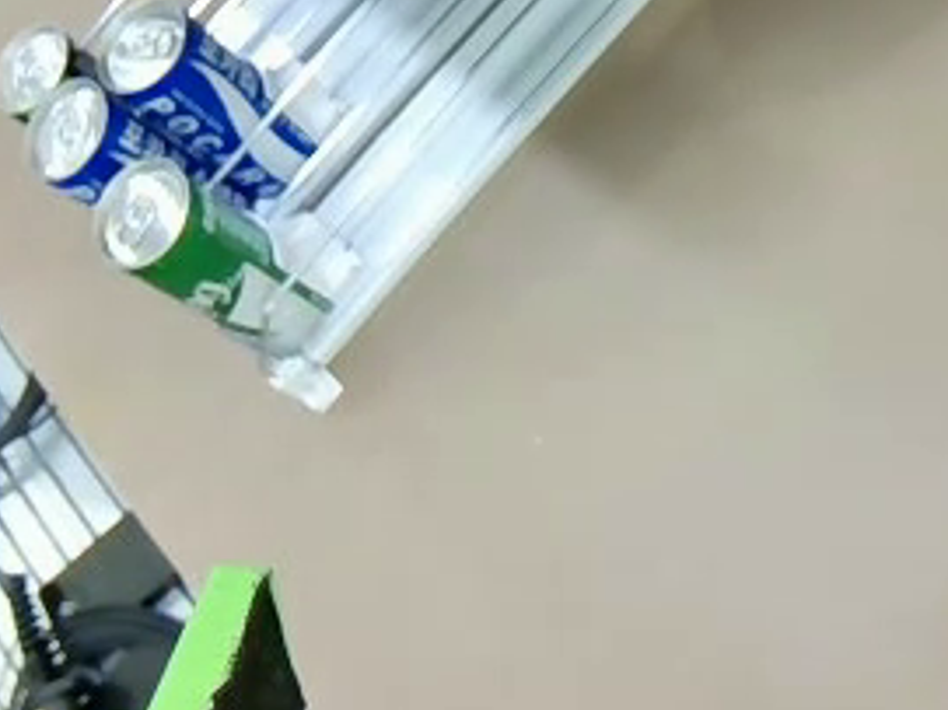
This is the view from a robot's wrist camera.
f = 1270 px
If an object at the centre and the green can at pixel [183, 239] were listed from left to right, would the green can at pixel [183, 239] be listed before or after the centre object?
Before.

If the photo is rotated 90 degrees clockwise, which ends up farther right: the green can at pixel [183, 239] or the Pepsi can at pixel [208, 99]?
The Pepsi can.

